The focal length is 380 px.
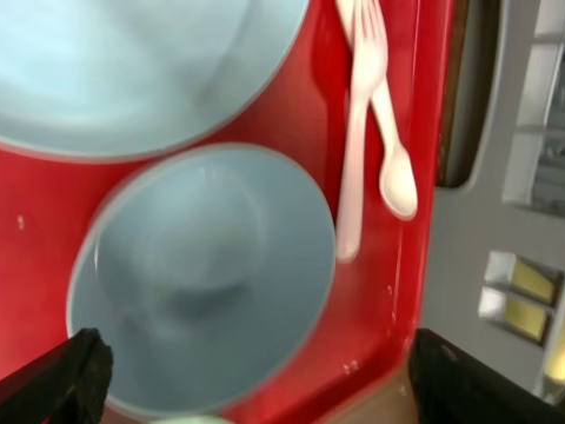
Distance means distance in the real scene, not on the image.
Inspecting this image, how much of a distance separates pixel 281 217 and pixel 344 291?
0.09m

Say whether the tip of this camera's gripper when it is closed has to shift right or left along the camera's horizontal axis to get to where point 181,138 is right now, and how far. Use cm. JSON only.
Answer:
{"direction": "left", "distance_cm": 3.9}

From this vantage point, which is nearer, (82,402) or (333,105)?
(82,402)

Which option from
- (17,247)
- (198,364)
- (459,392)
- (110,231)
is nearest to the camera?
(459,392)

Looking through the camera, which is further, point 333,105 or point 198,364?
point 333,105

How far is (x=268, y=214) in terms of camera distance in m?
0.21

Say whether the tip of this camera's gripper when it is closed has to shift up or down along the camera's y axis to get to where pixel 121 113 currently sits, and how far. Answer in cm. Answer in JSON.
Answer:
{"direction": "up", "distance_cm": 7.4}

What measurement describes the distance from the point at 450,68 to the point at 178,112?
0.21m

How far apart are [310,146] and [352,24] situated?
6.7 centimetres

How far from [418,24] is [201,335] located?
0.23 m

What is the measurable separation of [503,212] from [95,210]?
0.26 m

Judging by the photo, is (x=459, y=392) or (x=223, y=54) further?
(x=223, y=54)

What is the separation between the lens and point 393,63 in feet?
0.79

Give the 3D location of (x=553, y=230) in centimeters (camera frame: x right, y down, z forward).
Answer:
(17.4, 1.2, 25.2)

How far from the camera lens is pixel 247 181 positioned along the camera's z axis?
203mm

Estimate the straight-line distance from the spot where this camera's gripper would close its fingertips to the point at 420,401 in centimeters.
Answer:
4.0

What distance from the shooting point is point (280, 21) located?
17.0 centimetres

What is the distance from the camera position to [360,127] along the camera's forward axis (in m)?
0.23

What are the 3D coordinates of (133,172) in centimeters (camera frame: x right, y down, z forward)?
(-6.6, -1.8, 16.7)

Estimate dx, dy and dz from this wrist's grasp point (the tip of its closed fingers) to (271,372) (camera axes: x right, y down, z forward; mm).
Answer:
(0, 53, 111)

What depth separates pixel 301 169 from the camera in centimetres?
21.9

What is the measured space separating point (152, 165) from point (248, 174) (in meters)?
0.05

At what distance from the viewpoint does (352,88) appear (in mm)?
211

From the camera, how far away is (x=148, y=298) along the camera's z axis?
0.617ft

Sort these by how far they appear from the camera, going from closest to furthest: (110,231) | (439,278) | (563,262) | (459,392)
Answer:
(459,392), (110,231), (563,262), (439,278)

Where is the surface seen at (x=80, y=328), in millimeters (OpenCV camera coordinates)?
(-89, 51, 162)

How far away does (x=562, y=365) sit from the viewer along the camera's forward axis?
0.29 m
